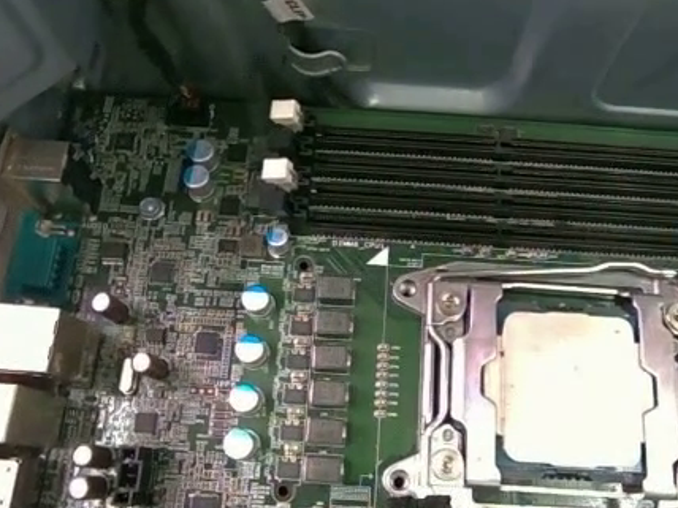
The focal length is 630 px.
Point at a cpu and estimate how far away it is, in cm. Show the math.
Pixel: (569, 394)
Opposite edges: (485, 387), (653, 392)
Size in pixels = sqrt((653 - 485)^2 + (392 - 387)^2) = 168 px
Actual size ≈ 4.9 cm
Distance from the camera = focal length * actual size / size in pixels = 630 * 4.9 / 168 = 18.4 cm
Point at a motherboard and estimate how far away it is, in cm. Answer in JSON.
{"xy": [190, 366], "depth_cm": 18.7}
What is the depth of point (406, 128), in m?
0.212
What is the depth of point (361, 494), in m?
0.177
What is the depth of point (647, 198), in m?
0.205
